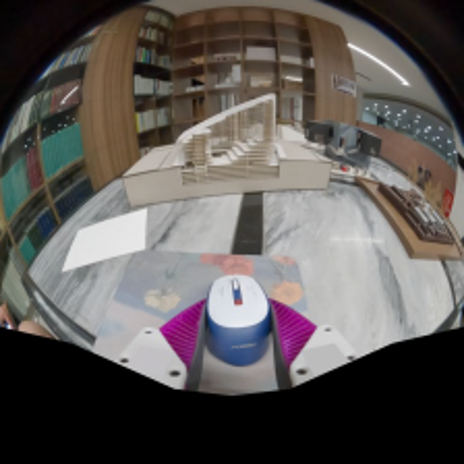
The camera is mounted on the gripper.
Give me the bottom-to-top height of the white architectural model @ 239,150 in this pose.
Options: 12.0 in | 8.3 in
8.3 in
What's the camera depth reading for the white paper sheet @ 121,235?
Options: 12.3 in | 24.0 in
12.3 in
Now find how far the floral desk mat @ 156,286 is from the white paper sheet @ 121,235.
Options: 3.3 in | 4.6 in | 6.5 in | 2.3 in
6.5 in
